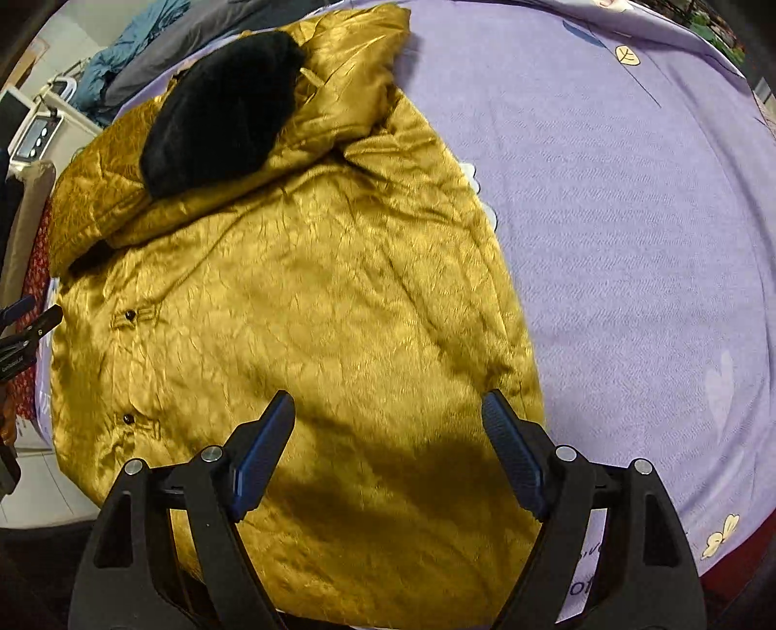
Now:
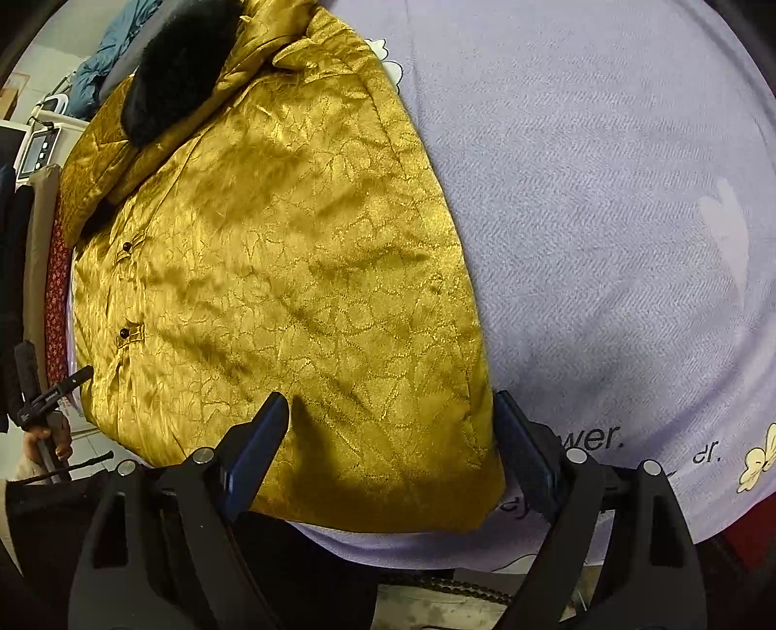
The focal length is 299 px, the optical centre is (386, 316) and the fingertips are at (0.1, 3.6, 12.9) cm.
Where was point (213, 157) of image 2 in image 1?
[259, 253]
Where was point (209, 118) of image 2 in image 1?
[250, 193]
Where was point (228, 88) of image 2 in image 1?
[284, 167]
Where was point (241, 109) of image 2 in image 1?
[298, 200]
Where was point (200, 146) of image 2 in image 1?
[239, 229]
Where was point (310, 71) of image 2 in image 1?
[395, 184]
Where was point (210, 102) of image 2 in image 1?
[258, 176]
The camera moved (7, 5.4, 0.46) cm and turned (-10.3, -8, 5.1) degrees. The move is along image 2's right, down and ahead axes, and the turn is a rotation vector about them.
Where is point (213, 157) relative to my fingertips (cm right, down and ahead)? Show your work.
Same point in image 1: (259, 253)
Lens distortion: too large to triangulate
Estimated depth ≈ 17.4 cm
Right of the camera ≈ -13.1 cm
Down from the camera ≈ -12.1 cm
Offset = (right, down, depth) - fingertips = (-13.1, -12.1, 17.4) - (0.1, 3.6, 12.9) = (-13.2, -15.7, 4.5) cm
Is that point where the fingertips would close? no
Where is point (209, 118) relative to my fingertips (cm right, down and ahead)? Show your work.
Same point in image 1: (250, 193)
Lens distortion: too large to triangulate
Estimated depth ≈ 18.1 cm
Right of the camera ≈ -15.3 cm
Down from the camera ≈ -17.2 cm
Offset = (right, down, depth) - fingertips = (-15.3, -17.2, 18.1) - (0.1, 3.6, 12.9) = (-15.4, -20.8, 5.2) cm
Is that point where the fingertips would close? no
